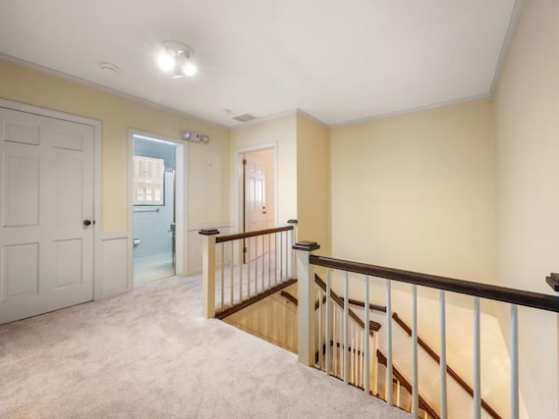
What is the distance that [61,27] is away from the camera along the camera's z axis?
6.52 feet

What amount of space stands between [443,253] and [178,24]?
4.01m

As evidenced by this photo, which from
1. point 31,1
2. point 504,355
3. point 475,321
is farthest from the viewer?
point 504,355

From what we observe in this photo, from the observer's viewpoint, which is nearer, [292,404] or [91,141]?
[292,404]

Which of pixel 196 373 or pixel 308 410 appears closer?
pixel 308 410

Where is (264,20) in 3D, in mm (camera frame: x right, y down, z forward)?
(-115, -1445, 1959)

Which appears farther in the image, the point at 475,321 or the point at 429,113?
the point at 429,113

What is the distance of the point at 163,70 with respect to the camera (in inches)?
102

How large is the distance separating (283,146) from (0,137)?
3.09m

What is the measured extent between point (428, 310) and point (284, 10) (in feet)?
13.3

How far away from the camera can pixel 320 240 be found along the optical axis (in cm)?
437

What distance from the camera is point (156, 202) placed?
5450mm

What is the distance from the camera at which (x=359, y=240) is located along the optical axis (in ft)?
14.0

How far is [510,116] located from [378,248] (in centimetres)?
233

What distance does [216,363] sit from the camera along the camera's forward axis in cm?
189

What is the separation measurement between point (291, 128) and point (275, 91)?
73 centimetres

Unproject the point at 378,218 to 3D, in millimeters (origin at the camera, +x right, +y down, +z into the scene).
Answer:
(1563, 139, 4107)

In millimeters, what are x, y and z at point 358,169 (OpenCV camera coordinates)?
(1292, -666, 4284)

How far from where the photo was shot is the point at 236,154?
452 cm

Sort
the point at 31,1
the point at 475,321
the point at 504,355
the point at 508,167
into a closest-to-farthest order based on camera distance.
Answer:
the point at 475,321 → the point at 31,1 → the point at 508,167 → the point at 504,355

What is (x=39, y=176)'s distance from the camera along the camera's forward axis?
100.0 inches

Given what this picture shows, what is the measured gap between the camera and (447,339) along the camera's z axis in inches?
142

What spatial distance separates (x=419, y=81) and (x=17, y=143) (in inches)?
166
